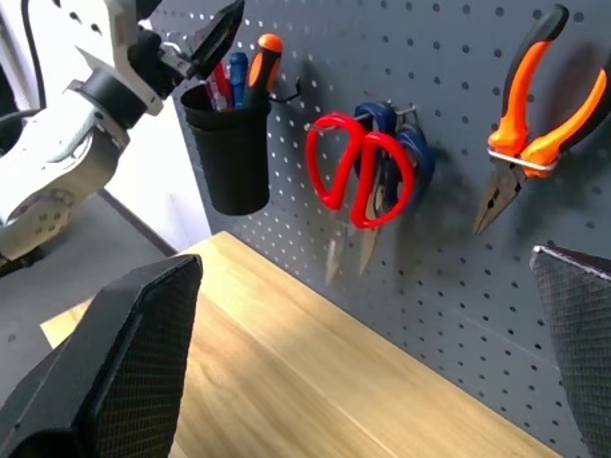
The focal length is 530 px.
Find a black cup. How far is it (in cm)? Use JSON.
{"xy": [228, 135], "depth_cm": 47.8}
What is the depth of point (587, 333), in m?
0.085
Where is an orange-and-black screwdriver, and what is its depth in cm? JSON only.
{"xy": [267, 62], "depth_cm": 45.9}
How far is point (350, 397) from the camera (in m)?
0.529
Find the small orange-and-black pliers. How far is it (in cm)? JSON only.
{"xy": [519, 160], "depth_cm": 30.5}
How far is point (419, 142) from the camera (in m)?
0.385
